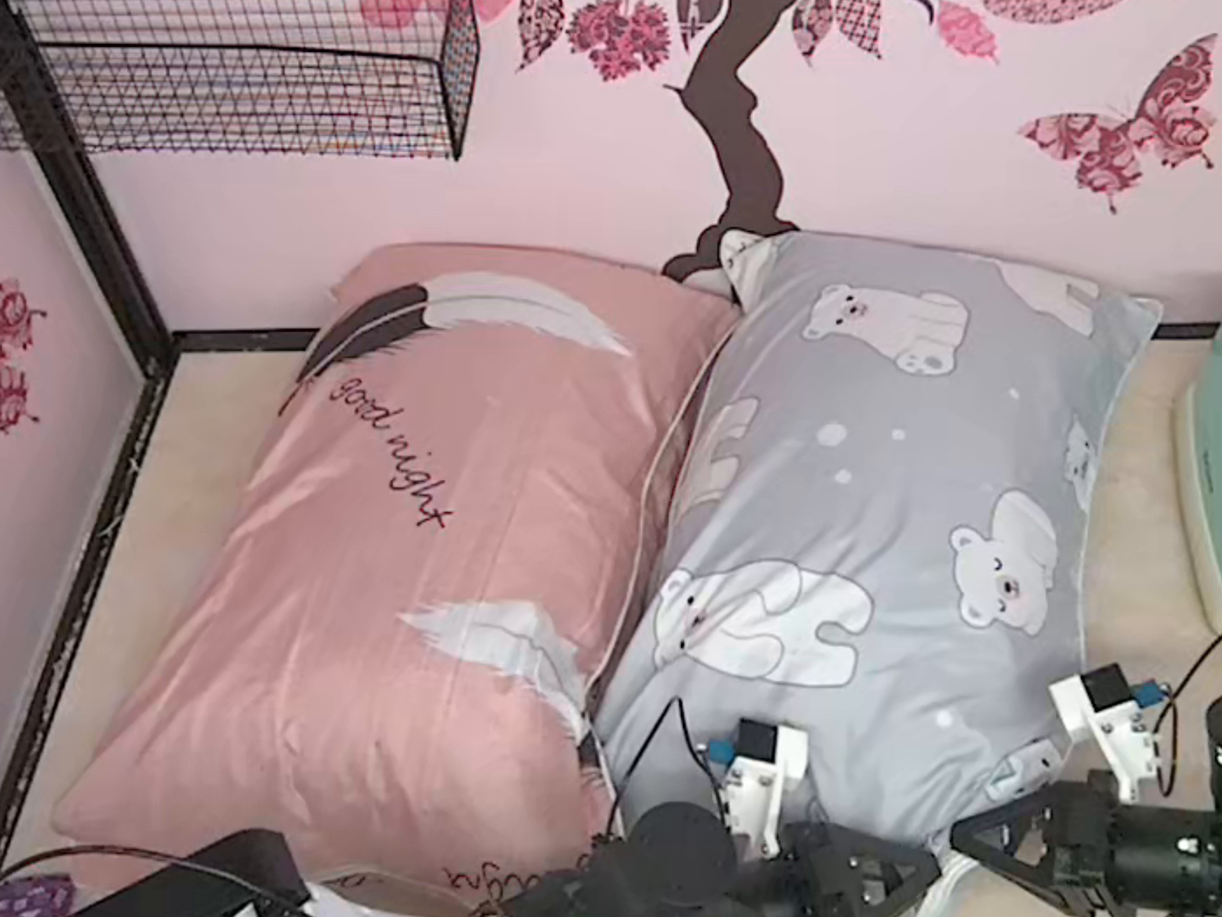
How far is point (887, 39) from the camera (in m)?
1.06
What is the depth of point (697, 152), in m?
1.14
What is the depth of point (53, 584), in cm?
111.0
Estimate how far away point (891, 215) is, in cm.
120.7
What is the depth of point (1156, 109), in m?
1.12
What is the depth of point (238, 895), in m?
0.48
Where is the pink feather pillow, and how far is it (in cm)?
(381, 629), 84.4 cm
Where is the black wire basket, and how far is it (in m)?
(236, 9), 0.961 m
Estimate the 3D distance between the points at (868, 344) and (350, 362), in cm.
42.2
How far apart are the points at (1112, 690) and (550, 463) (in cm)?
43.4
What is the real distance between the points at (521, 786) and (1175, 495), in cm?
63.8
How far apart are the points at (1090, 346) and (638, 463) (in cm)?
39.9
